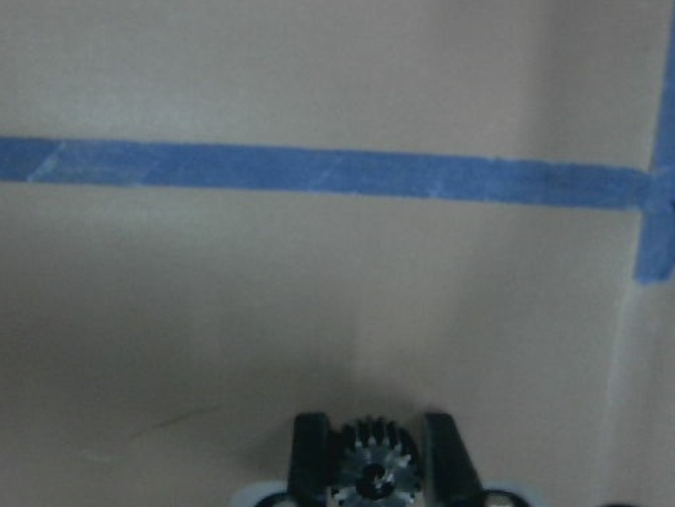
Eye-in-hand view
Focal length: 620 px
Q1. Which is farther out, the spot at <460, 371> or the spot at <288, 504>?
A1. The spot at <460, 371>

Q2. Measure the spot at <460, 371> to the spot at <146, 275>, straight line.
A2. 7.9 cm

Q3. Tell me how far into the scene the spot at <348, 188> sits, measured from the camera.
A3. 14.2 cm

